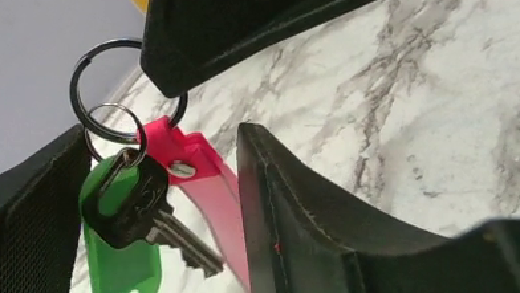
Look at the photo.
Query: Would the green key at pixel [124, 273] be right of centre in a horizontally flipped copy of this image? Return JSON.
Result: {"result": "yes"}
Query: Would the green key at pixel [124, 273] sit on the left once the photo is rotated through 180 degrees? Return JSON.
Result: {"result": "no"}
